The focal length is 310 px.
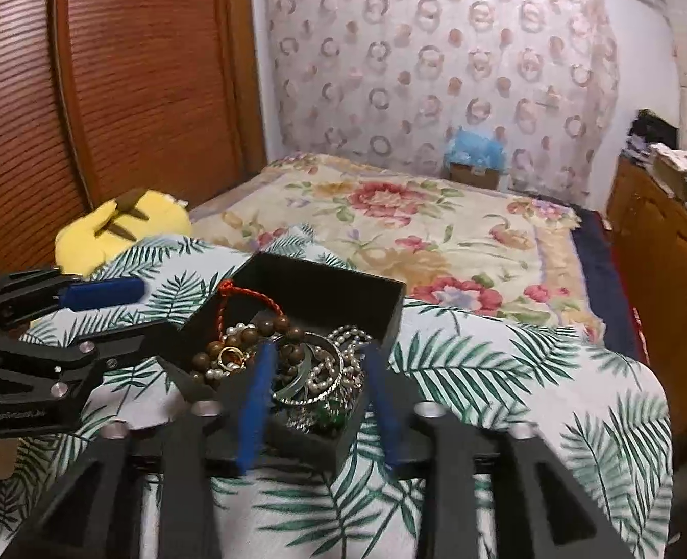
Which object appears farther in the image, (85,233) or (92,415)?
(85,233)

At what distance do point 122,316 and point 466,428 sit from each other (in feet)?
1.098

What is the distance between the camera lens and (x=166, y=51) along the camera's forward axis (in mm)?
723

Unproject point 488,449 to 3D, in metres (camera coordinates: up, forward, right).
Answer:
(-0.044, 0.066, 0.038)

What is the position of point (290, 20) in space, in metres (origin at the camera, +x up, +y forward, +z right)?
(1.739, 1.564, -0.317)

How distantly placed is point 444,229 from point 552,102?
1318 mm

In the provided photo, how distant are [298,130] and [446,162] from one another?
1061 millimetres

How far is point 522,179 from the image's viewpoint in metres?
1.674

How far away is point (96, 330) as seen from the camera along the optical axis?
256 millimetres

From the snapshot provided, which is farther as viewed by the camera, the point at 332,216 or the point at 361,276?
the point at 332,216

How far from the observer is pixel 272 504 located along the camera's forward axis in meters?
0.151

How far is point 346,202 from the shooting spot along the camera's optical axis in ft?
3.593

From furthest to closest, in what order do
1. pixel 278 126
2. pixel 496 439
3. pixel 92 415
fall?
pixel 278 126 > pixel 92 415 > pixel 496 439

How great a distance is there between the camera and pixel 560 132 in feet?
4.579

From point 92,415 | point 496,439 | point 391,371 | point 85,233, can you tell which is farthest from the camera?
point 85,233

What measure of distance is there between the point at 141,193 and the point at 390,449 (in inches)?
31.20

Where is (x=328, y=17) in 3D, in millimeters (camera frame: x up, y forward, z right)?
(1666, 1494, -52)

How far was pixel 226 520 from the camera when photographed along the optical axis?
0.454ft

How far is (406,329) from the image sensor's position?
26.1 centimetres

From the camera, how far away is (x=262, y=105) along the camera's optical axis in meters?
1.973

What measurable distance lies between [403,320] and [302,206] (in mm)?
868

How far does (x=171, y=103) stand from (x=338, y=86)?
1283mm

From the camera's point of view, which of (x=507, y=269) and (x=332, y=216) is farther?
(x=332, y=216)
